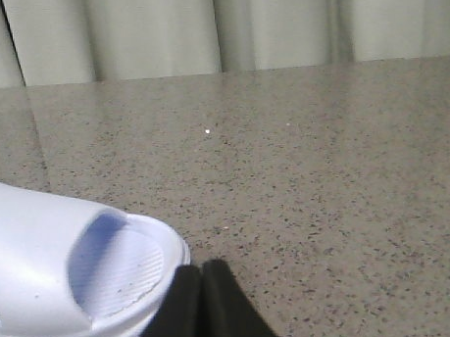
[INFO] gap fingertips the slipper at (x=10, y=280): 0.11m.
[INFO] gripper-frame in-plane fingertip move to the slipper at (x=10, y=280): Left 0.08m / down 0.04m.
